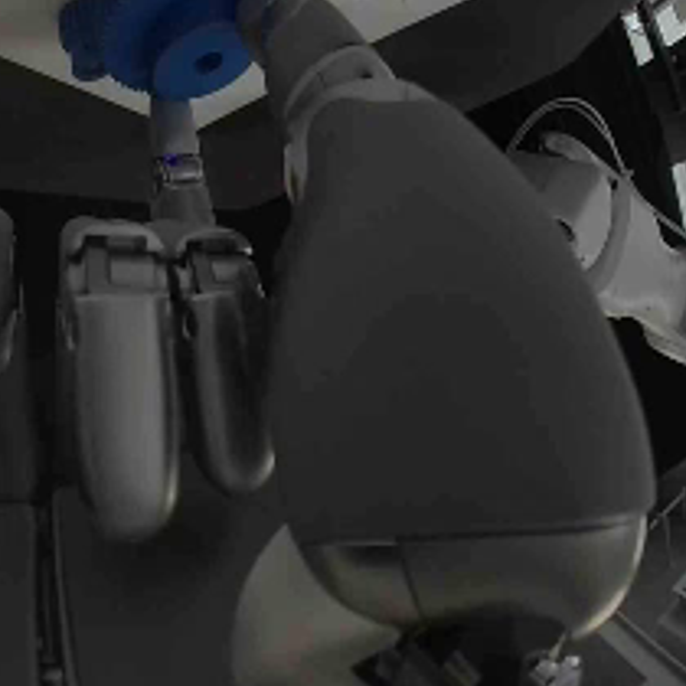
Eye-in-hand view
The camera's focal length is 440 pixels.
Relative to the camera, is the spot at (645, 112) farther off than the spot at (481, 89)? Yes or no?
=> yes
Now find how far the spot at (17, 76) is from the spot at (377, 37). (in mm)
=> 209
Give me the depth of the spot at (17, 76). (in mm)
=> 135
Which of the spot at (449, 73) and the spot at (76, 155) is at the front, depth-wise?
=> spot at (76, 155)
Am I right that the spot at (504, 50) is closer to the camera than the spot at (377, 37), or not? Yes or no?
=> no
